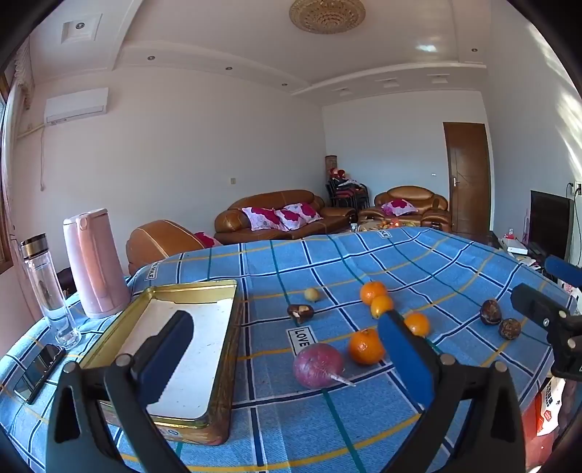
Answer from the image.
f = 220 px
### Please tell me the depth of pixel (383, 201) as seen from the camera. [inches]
144 inches

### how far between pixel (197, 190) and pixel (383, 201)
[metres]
3.06 metres

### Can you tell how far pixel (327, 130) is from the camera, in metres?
4.40 metres

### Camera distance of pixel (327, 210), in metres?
3.68 metres

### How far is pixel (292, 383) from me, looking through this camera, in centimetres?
22 centimetres

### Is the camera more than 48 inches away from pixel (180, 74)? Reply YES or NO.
YES

